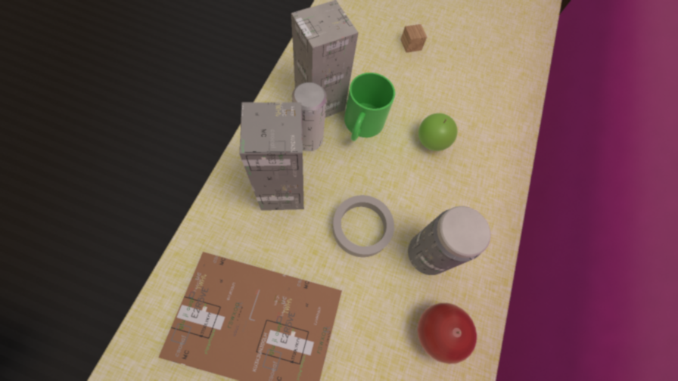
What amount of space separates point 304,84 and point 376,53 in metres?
0.28

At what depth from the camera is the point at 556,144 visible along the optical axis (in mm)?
846

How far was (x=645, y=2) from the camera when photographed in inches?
28.02

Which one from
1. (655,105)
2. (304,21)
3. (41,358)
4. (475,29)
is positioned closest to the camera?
(304,21)

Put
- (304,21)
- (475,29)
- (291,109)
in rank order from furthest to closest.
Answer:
1. (475,29)
2. (304,21)
3. (291,109)

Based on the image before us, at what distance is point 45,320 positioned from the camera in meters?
1.26

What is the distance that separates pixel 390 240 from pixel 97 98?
5.565 ft

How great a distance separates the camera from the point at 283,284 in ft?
1.75

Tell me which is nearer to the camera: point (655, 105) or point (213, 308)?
point (213, 308)

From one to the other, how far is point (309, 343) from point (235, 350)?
0.10 meters

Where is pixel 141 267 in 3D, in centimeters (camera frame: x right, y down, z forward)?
(-77.9, 30.2, 135.6)

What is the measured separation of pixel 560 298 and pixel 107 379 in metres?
0.74

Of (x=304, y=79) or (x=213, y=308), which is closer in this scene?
(x=213, y=308)

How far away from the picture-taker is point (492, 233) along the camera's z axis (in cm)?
60.7

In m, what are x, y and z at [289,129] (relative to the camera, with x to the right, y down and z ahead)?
(-0.059, -0.073, 0.413)

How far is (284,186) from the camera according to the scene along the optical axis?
0.49 metres

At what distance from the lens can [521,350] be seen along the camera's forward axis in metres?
0.67

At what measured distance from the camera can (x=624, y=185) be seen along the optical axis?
573 millimetres

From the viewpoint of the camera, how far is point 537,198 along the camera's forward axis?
0.83 metres

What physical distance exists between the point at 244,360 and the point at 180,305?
125 millimetres

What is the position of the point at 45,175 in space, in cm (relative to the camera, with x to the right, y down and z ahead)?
(-124.7, -6.6, 146.2)

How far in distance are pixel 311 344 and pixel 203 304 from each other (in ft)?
0.56

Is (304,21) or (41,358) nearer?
(304,21)
